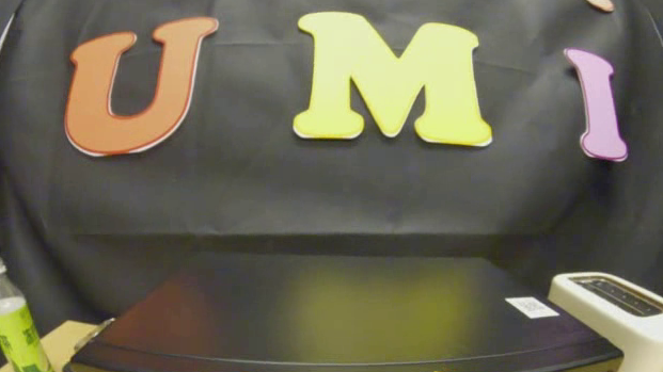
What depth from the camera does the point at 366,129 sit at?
567mm

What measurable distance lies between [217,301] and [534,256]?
0.567 metres

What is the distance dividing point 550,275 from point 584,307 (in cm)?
31.5

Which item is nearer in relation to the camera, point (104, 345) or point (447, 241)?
point (104, 345)

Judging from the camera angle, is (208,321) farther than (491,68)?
No

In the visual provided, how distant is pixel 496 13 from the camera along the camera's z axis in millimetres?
645

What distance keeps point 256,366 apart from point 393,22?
695mm

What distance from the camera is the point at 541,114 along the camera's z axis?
0.589m

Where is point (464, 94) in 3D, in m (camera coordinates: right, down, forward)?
(0.238, -0.204, 0.595)

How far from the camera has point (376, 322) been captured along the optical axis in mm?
190

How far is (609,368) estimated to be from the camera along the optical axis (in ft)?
0.419

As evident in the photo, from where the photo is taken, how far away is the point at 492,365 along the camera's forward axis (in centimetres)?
13.7

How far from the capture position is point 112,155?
1.710 ft

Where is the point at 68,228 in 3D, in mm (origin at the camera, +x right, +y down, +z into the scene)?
(-472, 56, 496)

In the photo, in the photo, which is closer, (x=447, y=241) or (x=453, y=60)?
(x=447, y=241)

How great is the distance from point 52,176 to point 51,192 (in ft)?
0.113

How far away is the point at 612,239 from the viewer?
584 mm

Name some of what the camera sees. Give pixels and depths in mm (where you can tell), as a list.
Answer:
- clear plastic bottle (16, 334)
- black toaster oven (345, 327): 183 mm
- white slot toaster (629, 339): 202 mm
- small white sticker (533, 307): 204 mm
